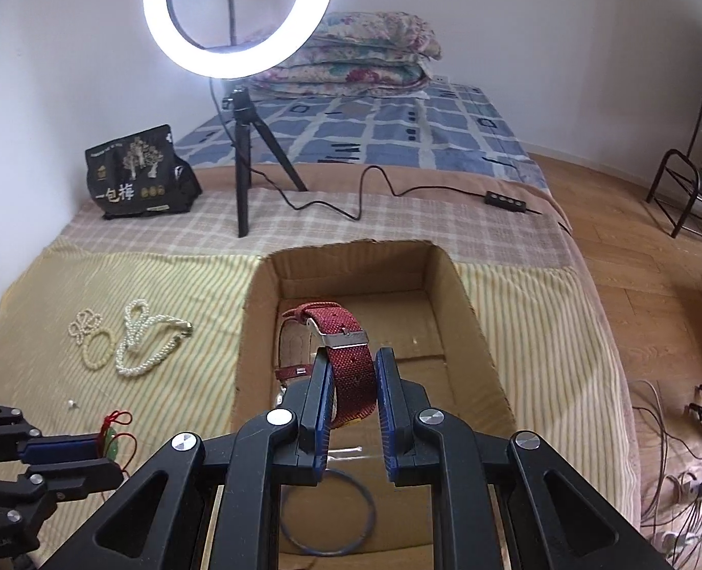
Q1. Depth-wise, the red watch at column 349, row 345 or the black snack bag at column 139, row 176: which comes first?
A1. The red watch.

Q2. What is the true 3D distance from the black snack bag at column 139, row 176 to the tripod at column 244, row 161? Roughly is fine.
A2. About 22 cm.

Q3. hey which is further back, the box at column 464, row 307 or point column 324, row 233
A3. Point column 324, row 233.

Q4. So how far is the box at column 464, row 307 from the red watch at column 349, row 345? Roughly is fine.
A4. About 15 cm.

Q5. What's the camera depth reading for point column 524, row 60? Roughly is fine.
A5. About 103 cm.

